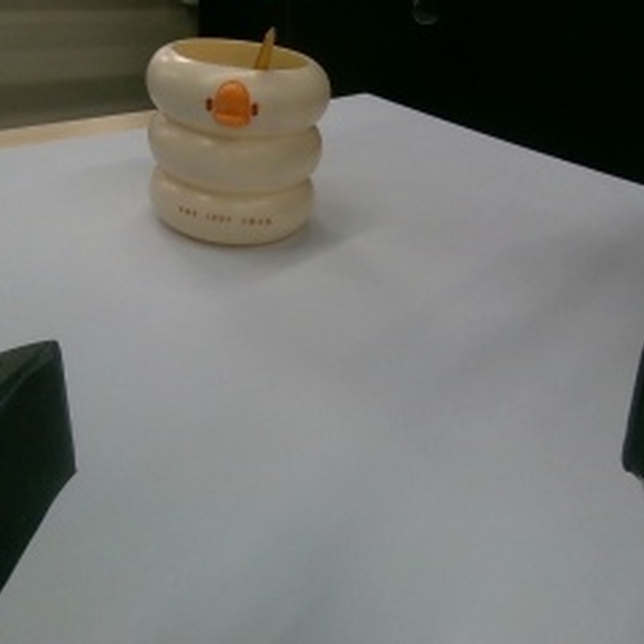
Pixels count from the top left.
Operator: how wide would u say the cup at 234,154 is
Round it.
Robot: Roughly 10 centimetres.
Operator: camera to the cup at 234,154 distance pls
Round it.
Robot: Roughly 31 centimetres from the viewpoint.
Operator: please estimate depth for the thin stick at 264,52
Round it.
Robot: 29 centimetres from the camera.
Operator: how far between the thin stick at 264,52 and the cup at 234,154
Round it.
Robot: roughly 5 centimetres
